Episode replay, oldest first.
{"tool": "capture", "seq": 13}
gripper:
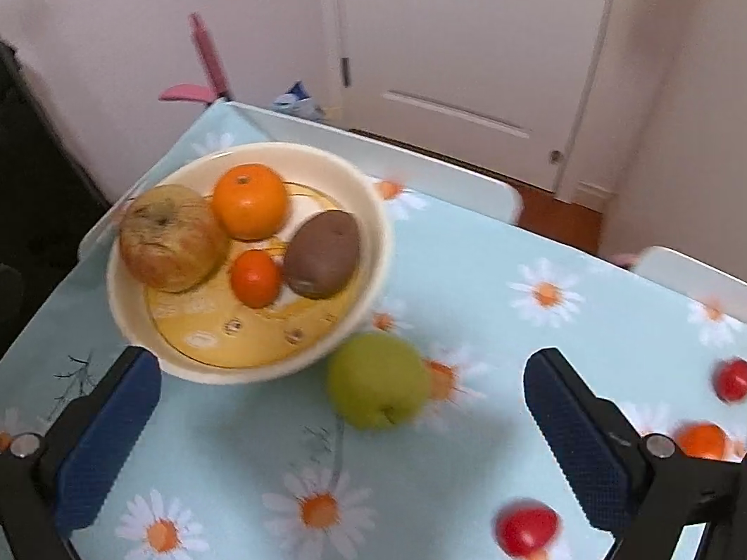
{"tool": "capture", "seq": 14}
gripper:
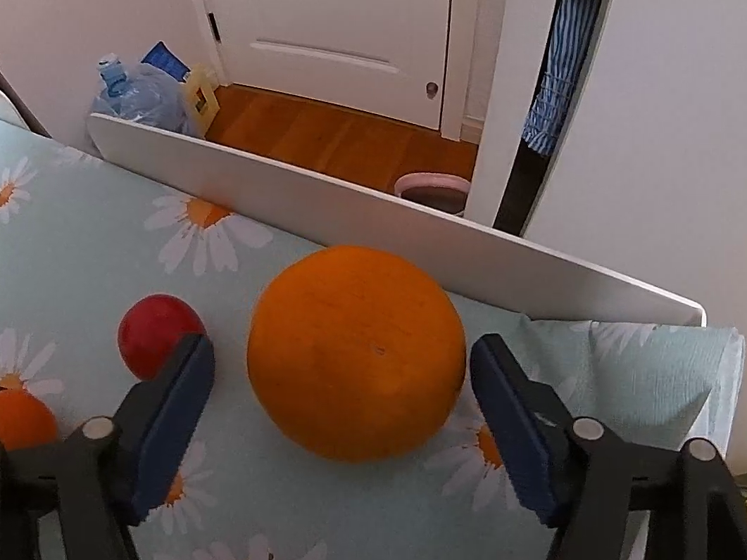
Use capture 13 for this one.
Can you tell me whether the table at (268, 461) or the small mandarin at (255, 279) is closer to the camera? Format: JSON {"estimate": "table"}
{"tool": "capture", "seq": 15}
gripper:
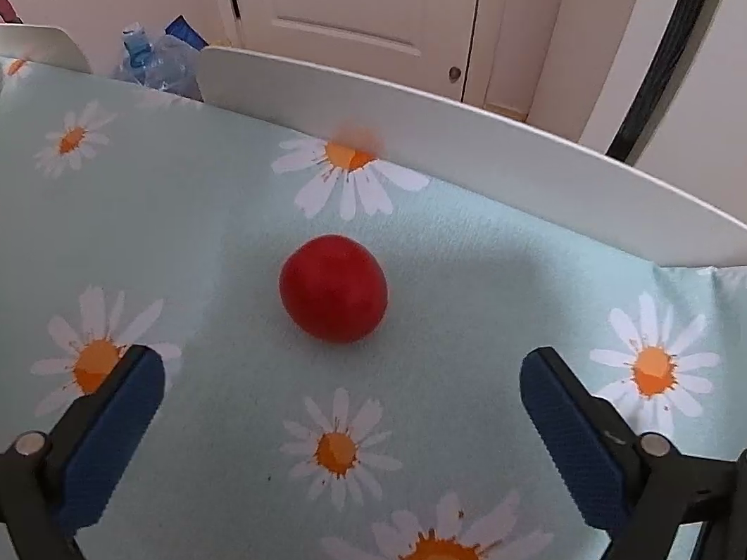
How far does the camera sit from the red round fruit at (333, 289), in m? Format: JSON {"estimate_m": 0.120}
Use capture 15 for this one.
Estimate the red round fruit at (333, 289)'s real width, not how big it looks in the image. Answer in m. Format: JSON {"estimate_m": 0.033}
